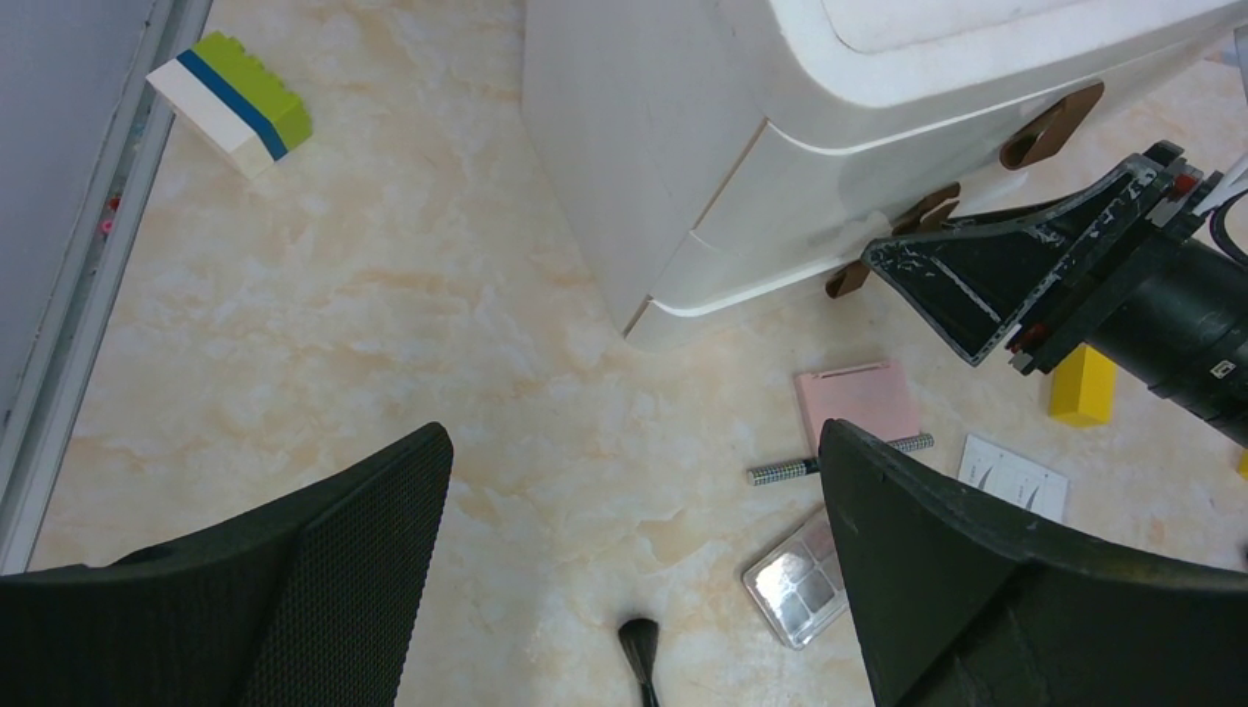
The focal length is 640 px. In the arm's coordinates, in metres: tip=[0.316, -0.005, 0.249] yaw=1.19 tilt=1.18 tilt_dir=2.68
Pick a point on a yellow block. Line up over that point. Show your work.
Yellow block: pixel (1080, 404)
Spot straight below the gripper: (556, 505)
Gap right in the image ≈ 0.347 m
Gap up in the image ≈ 0.070 m
Image right, in the arm's axes = (cos(yaw), sin(yaw)) = (cos(1.19), sin(1.19)) = (0.372, 0.928)
Image up, in the arm's axes = (-sin(yaw), cos(yaw)) = (-0.928, 0.372)
Move = gap right × image right + gap up × image up = 0.347 × (0.372, 0.928) + 0.070 × (-0.928, 0.372) = (0.064, 0.348) m
Goal = tip + move = (0.316, -0.005) + (0.064, 0.348) = (0.380, 0.343) m
Distance to move = √(0.064² + 0.348²) = 0.354 m
Lined up already (within 0.02 m)? 0.354 ≥ 0.02, so no
